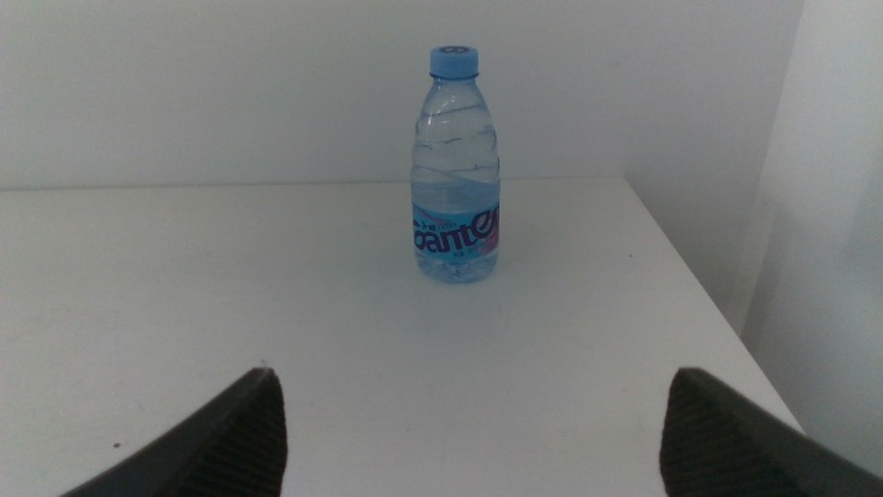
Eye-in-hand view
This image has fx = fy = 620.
Prompt: how far forward must the claw go to be level with the bottle at (458, 164)
Use a full sentence.
Response: Counting only the direction the gripper points, the bottle at (458, 164) is ahead of the jaw tips by 311 millimetres.

